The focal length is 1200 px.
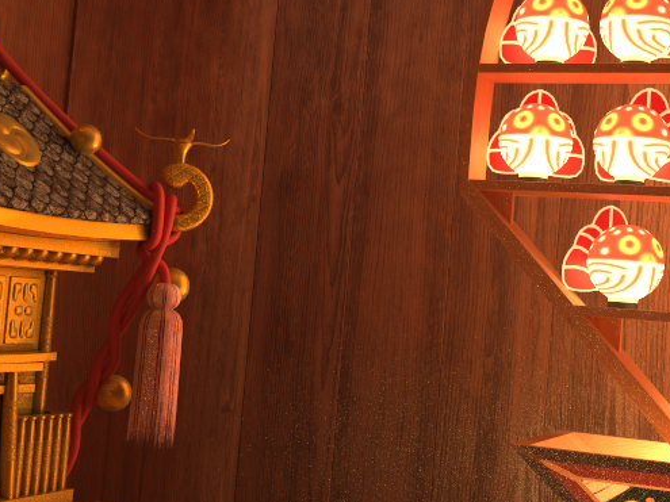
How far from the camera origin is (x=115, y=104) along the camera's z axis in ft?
8.37

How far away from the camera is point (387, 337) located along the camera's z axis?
2.95 metres

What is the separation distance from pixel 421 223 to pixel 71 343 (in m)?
0.92

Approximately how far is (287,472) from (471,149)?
3.83 ft

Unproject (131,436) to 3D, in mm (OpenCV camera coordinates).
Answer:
(-286, 262, 1723)

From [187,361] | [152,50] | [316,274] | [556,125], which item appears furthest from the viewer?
[316,274]

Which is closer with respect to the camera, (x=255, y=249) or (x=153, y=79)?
(x=153, y=79)

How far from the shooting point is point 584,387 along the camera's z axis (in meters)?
2.74

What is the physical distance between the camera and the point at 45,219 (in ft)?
4.99

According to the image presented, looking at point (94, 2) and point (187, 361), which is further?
point (187, 361)

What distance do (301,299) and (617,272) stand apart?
1139 millimetres

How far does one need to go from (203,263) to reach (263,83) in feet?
1.72

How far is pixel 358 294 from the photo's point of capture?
300 centimetres

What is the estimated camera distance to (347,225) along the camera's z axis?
3022 millimetres

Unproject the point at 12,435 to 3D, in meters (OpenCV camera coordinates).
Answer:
(-0.42, 0.24, 1.60)

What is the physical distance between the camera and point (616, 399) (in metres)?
2.70

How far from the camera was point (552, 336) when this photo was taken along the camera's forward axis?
2776mm

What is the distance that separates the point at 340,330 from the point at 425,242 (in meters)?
0.31

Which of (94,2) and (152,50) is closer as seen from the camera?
(94,2)

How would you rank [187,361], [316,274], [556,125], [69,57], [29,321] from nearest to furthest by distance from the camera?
[29,321] < [556,125] < [69,57] < [187,361] < [316,274]

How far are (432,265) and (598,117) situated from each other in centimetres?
54

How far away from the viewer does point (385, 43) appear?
301 cm

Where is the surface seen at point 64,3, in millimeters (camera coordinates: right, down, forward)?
(-530, -487, 2382)
